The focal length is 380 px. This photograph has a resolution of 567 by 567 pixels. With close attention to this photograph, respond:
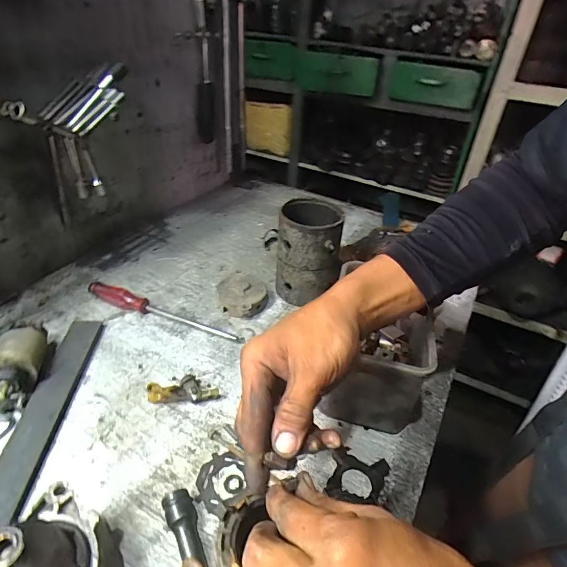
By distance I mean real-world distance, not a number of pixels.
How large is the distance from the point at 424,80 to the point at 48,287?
3.916ft

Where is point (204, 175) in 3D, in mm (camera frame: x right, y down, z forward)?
(-174, -238, 842)

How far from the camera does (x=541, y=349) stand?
130.0 centimetres

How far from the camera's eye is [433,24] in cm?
117.7

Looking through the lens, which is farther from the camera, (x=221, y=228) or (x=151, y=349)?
(x=221, y=228)

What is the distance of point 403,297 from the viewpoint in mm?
324

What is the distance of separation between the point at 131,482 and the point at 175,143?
23.45 inches

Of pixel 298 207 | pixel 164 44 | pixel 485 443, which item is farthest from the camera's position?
pixel 485 443

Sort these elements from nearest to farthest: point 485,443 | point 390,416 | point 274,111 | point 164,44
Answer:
1. point 390,416
2. point 164,44
3. point 485,443
4. point 274,111

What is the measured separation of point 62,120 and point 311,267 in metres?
0.362

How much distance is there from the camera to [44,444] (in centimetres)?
37.4

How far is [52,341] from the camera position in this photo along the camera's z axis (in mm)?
490

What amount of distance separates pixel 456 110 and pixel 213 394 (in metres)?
1.186

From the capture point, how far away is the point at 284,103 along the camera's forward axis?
1.610m

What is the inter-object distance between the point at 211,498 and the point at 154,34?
0.653 meters

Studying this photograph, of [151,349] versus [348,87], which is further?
[348,87]

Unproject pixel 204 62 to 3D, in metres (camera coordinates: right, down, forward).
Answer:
(-0.140, -0.392, 0.679)

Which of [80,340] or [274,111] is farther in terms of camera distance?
[274,111]

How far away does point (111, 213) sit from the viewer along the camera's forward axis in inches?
25.87

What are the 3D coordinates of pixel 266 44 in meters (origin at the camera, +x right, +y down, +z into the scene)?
(-0.062, -0.872, 1.399)

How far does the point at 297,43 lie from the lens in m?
1.469

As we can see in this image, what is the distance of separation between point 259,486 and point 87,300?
0.410 m

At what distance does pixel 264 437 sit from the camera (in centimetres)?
26.9
